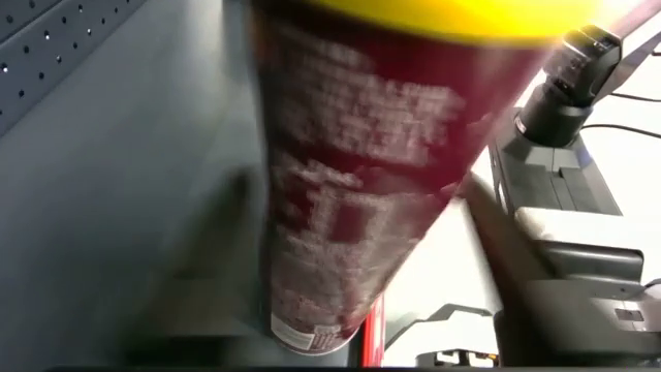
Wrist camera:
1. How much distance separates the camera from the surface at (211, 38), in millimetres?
I'd say 385 millimetres.
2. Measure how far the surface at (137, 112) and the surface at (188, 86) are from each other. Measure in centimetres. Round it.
About 5 centimetres.
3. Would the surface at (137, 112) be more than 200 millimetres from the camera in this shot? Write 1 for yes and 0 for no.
1
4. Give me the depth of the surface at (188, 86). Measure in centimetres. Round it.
Somewhere near 33 centimetres.
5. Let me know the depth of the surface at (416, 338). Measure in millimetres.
The surface at (416, 338) sits about 895 millimetres away.
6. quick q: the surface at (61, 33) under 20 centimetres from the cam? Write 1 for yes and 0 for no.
0
